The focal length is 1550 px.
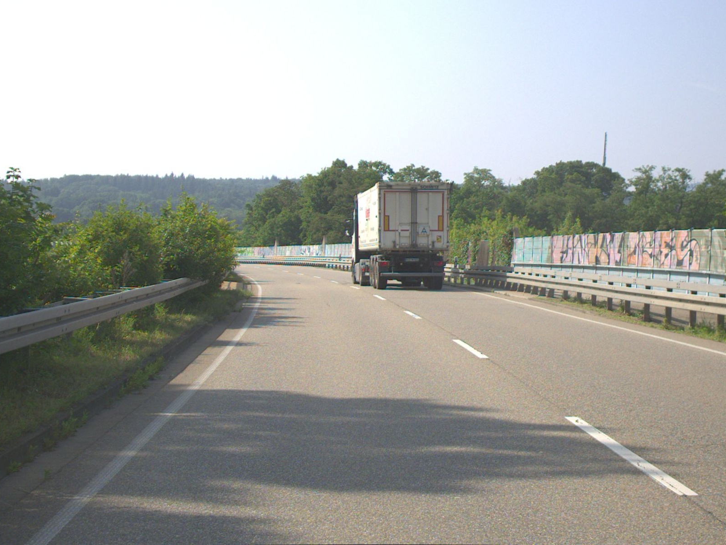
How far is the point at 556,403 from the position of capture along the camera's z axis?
15.7 meters

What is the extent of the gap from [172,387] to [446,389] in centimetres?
304

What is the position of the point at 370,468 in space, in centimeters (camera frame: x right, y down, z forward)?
(5, 137, 1094)

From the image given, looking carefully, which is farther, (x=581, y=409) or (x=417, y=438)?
(x=581, y=409)

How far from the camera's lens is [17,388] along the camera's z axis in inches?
546

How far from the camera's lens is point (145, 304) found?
840 inches

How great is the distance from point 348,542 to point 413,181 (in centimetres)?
4635

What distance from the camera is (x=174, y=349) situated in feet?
68.5

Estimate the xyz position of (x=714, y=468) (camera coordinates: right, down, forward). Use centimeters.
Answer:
(253, 140, 1118)

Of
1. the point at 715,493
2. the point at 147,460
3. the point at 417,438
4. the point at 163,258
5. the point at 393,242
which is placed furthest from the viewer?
the point at 393,242

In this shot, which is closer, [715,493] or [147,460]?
[715,493]

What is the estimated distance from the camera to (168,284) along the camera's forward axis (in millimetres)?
25480

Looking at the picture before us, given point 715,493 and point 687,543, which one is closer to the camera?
point 687,543

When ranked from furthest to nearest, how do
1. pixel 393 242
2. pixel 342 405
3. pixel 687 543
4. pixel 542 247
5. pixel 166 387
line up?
pixel 542 247, pixel 393 242, pixel 166 387, pixel 342 405, pixel 687 543

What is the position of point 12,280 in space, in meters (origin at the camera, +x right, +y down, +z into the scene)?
(-3.24, 0.08, 14.39)

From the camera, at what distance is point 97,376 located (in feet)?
52.0

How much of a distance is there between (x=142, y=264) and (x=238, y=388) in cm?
803

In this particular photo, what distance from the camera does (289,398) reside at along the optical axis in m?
16.1

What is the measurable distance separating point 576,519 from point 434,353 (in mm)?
14028

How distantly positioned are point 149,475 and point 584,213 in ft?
211

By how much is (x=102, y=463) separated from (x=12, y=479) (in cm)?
106

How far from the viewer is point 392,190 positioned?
178 feet

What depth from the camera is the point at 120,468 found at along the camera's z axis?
10.8 metres
